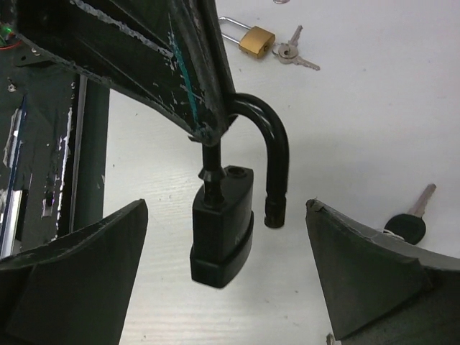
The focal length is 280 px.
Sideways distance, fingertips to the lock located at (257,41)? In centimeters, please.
3.1cm to the right.
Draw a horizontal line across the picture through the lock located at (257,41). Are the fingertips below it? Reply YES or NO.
YES.
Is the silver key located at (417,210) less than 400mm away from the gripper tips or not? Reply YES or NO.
YES.
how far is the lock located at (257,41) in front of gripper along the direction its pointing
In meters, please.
Approx. 0.201m.
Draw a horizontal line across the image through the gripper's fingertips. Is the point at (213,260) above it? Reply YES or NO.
NO.
